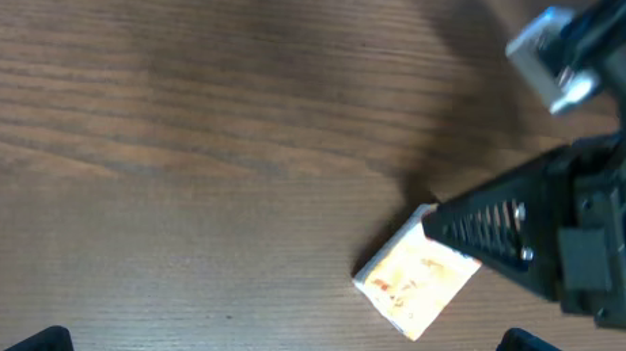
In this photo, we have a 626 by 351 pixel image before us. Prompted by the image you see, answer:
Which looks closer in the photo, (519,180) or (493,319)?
(519,180)

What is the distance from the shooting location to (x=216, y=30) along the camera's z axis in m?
0.30

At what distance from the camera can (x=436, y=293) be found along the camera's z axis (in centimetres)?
28.7

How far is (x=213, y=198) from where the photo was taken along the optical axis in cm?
28.9

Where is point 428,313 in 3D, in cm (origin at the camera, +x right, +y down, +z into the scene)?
(7.4, 9.0, 28.6)

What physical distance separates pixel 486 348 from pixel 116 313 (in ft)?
0.84

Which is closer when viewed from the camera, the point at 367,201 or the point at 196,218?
the point at 196,218

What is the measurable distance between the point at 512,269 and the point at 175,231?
0.646 ft

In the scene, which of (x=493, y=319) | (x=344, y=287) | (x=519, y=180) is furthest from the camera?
(x=493, y=319)

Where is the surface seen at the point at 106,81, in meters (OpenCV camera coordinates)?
(-0.136, -0.062, 0.284)

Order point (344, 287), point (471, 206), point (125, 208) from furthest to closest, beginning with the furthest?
point (344, 287)
point (125, 208)
point (471, 206)

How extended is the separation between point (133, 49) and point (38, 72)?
0.06 meters

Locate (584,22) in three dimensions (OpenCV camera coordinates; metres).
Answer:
(0.118, -0.067, 0.203)

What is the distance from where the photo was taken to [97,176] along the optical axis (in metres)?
0.27

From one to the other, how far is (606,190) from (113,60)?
282mm

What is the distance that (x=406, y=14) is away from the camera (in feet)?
1.11

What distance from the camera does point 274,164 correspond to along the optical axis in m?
0.30

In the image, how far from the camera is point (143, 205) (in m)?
0.28

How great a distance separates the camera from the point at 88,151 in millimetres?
275

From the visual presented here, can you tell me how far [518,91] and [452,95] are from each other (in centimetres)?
5.5

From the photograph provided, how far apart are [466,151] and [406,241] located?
9.3 cm

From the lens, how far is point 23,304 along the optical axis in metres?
0.25

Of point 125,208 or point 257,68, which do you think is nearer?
point 125,208
